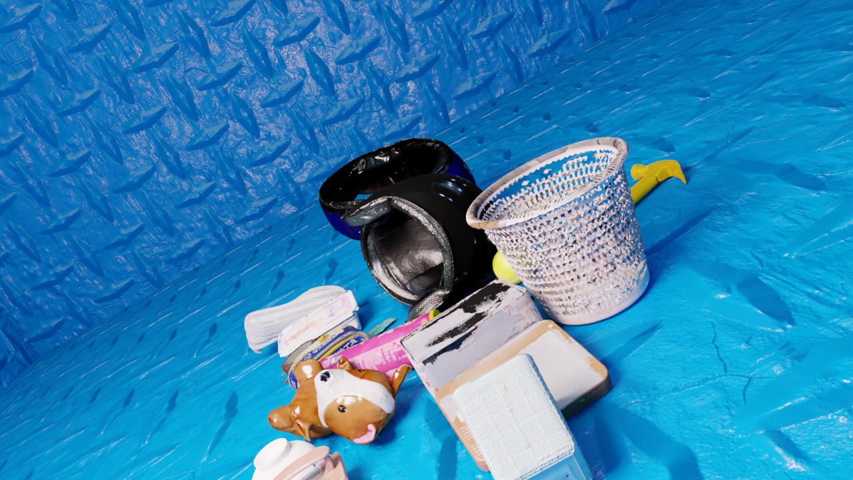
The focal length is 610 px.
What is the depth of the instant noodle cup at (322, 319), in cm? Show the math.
Opposite edges: (277, 341), (358, 307)
True span parallel to the image plane ≈ 17.4 cm
Span in the image = √((358 − 277)² + (341 − 307)²) = 88 px
Depth = focal length × true span ÷ span in the image = 610 × 17.4 ÷ 88 = 120.6 cm
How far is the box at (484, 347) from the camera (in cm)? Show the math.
Opposite edges: (458, 438), (590, 352)
True span parallel to the image plane ≈ 19.6 cm
Span in the image = √((590 − 458)² + (438 − 352)²) = 158 px
Depth = focal length × true span ÷ span in the image = 610 × 19.6 ÷ 158 = 75.7 cm
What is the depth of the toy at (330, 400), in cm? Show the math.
Opposite edges: (268, 420), (411, 368)
True span parallel to the image plane ≈ 21.2 cm
Span in the image = √((411 − 268)² + (420 − 368)²) = 152 px
Depth = focal length × true span ÷ span in the image = 610 × 21.2 ÷ 152 = 85.1 cm
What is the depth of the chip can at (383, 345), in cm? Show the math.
Opposite edges: (322, 365), (438, 313)
True span parallel to the image plane ≈ 19.8 cm
Span in the image = √((438 − 322)² + (365 − 313)²) = 127 px
Depth = focal length × true span ÷ span in the image = 610 × 19.8 ÷ 127 = 95.1 cm
